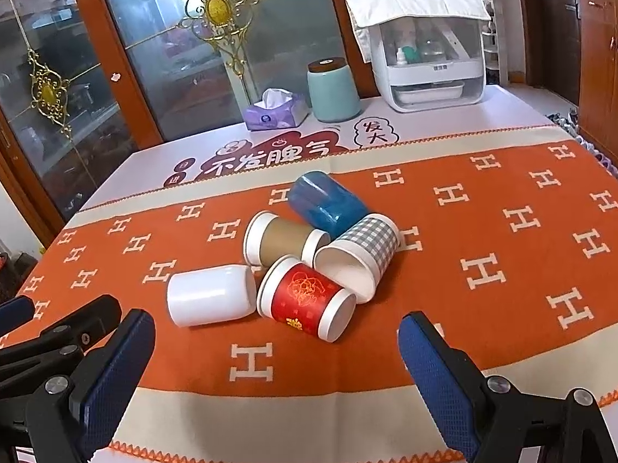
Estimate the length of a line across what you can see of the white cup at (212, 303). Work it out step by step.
Real span ≈ 6.5 cm
Edge pixels: (207, 268), (215, 323)
Span in pixels = √((215 − 207)² + (323 − 268)²) = 56 px
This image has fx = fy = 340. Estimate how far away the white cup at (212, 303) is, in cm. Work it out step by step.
Distance = focal length × real span ÷ span in pixels = 340 × 6.5 ÷ 56 = 39.5 cm
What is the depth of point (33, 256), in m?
1.539
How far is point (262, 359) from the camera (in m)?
0.343
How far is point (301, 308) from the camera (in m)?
0.319
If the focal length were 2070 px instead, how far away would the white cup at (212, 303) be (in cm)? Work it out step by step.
Distance = focal length × real span ÷ span in pixels = 2070 × 6.5 ÷ 56 = 240.3 cm
